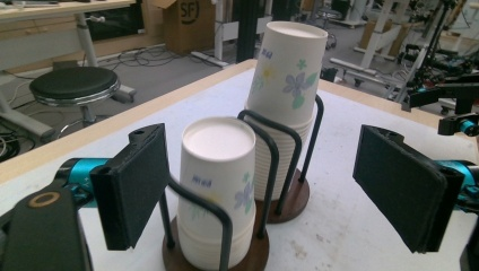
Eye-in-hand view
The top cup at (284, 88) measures 0.056m across.
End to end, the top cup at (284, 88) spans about 0.089m.
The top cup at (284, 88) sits 0.211m from the camera.
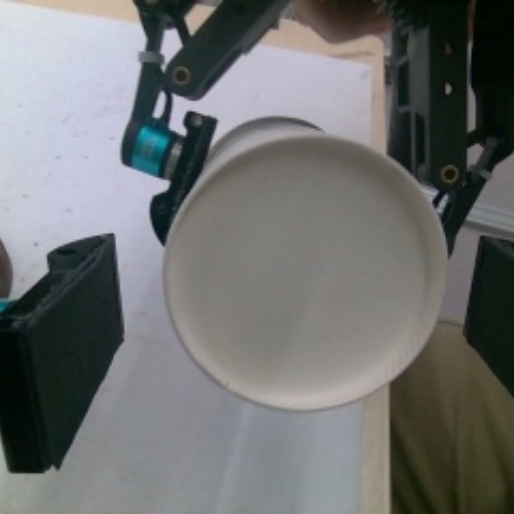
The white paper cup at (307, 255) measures 0.055m across.
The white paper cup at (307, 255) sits 0.089m from the camera.
